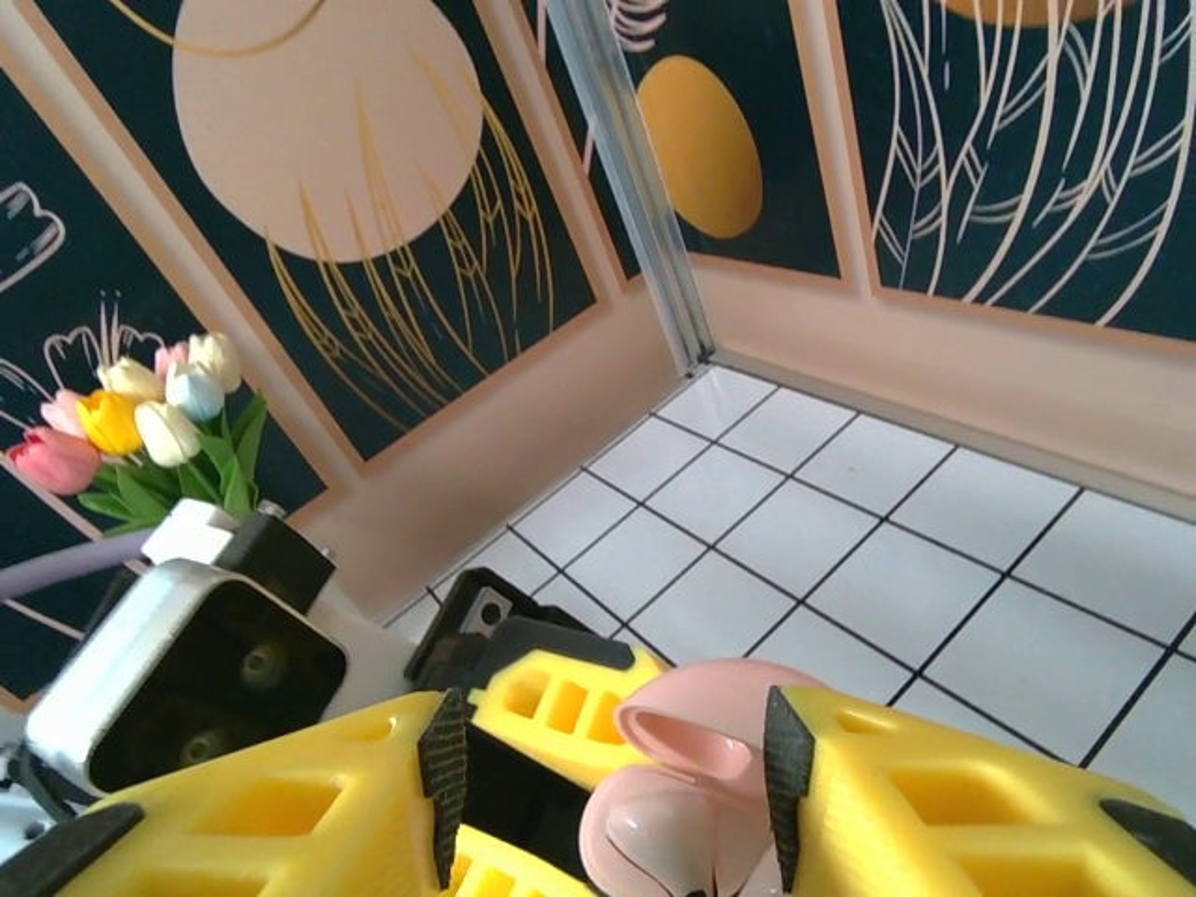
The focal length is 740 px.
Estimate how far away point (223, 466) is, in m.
0.509
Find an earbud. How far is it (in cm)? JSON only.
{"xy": [662, 832], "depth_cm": 11.6}
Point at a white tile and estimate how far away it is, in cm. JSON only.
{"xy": [1053, 671], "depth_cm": 44.6}
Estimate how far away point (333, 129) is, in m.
0.622
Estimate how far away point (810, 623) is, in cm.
53.7
